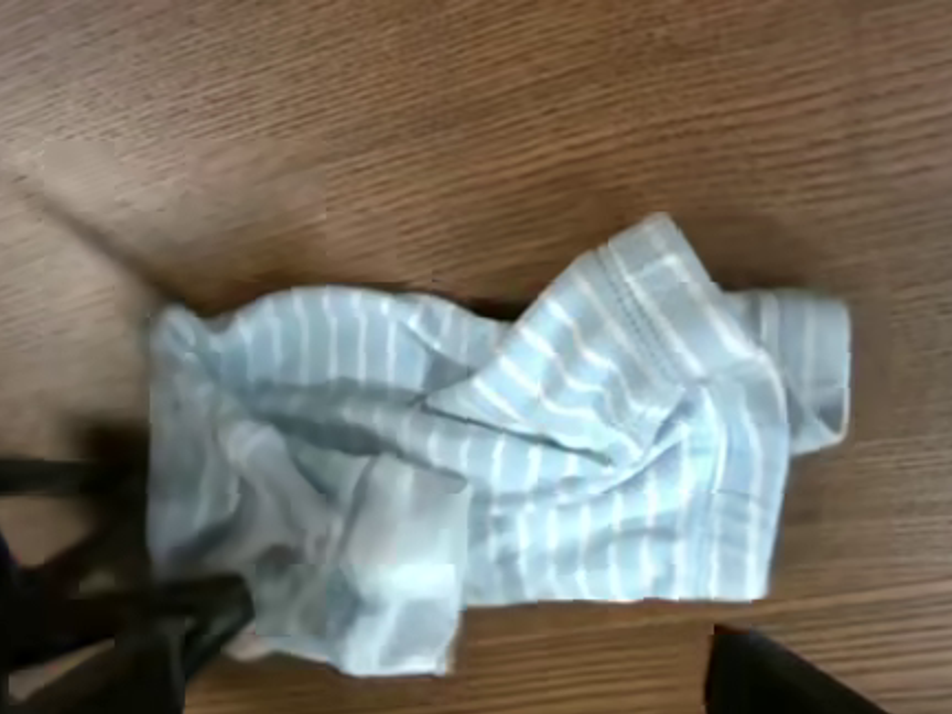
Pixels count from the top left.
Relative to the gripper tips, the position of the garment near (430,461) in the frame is higher.
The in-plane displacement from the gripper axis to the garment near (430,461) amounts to 0.01 metres to the left and 0.04 metres down.
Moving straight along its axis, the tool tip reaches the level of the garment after 0.12 metres.
